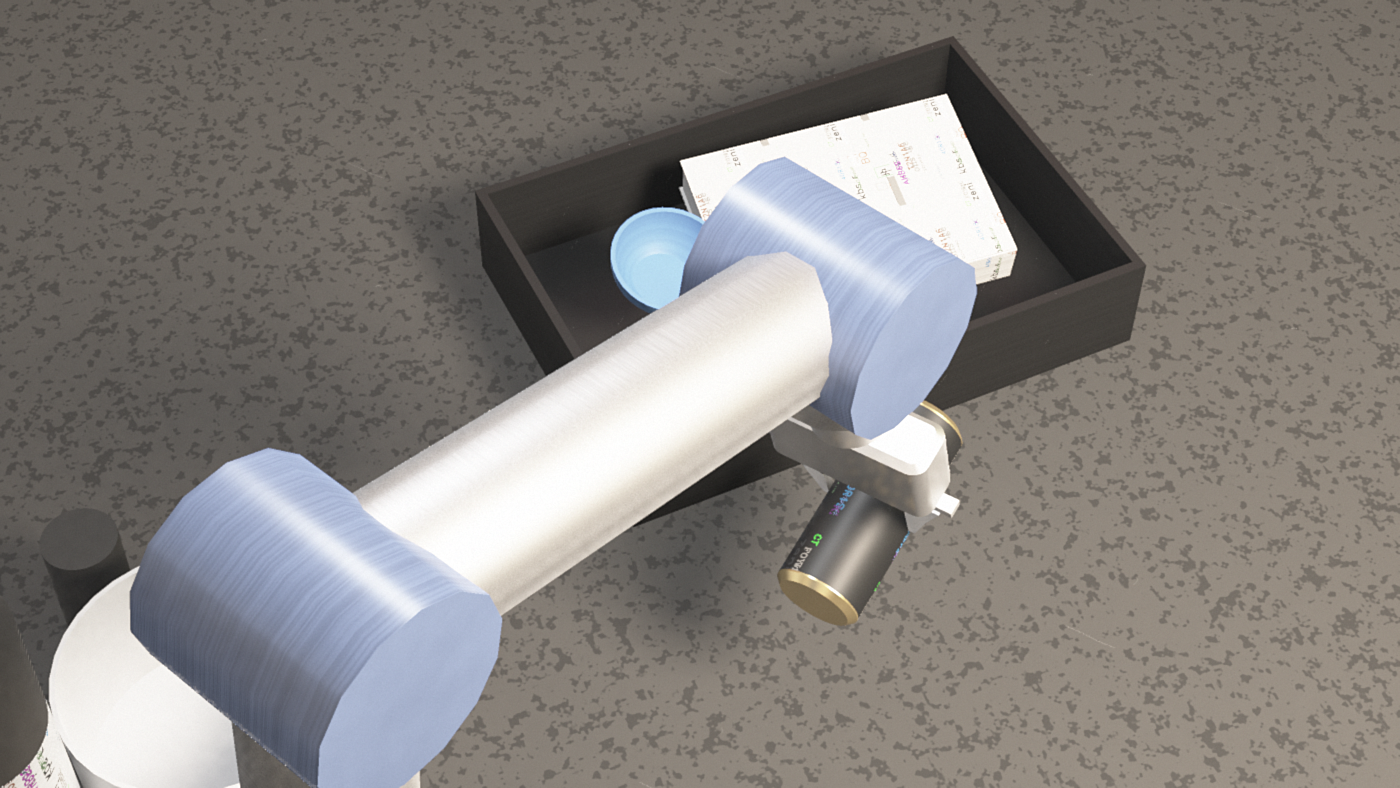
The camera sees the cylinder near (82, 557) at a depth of 1.38 m.
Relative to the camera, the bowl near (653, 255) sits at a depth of 1.56 m.
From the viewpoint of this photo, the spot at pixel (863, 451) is 1.22 m away.
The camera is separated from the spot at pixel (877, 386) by 1.09 m.
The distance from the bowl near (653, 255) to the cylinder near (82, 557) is 0.43 m.
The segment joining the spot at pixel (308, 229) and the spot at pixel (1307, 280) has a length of 0.72 m.
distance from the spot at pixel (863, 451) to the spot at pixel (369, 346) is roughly 0.49 m
